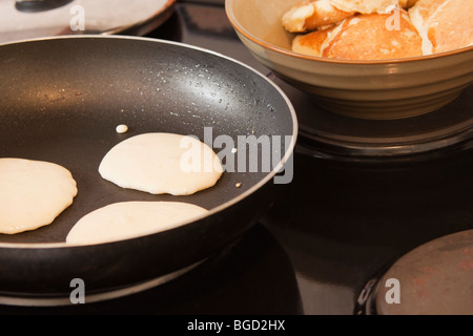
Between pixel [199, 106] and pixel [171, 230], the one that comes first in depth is pixel [171, 230].
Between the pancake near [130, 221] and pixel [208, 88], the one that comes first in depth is the pancake near [130, 221].
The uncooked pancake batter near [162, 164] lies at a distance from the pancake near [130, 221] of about 83 millimetres.
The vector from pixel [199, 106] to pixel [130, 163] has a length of 83 millimetres.
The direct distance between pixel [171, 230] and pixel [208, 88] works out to 238 millimetres.
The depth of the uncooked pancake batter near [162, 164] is 706 millimetres.
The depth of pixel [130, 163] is 705 millimetres.
